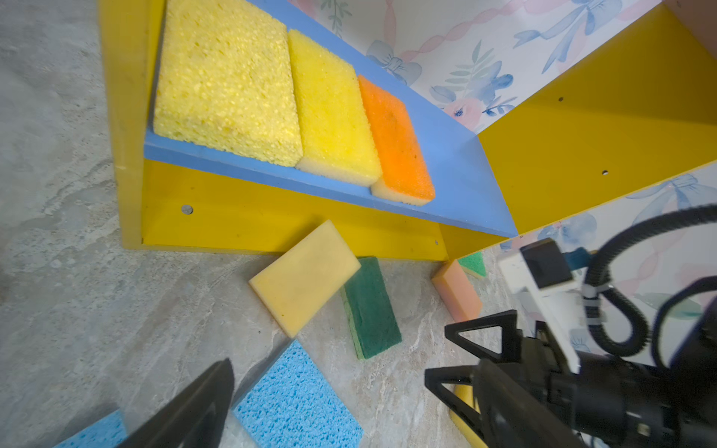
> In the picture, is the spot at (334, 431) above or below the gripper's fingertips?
Below
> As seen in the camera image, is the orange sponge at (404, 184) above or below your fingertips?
Above
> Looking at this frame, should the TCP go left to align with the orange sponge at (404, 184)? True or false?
False
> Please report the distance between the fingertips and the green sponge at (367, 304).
Roughly 24.1 centimeters
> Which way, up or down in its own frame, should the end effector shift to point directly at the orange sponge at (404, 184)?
Up
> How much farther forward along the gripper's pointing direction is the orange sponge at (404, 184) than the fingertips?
Roughly 15.0 centimeters
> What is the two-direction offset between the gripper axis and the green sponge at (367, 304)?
Right: 2.3 centimeters / down: 14.2 centimeters
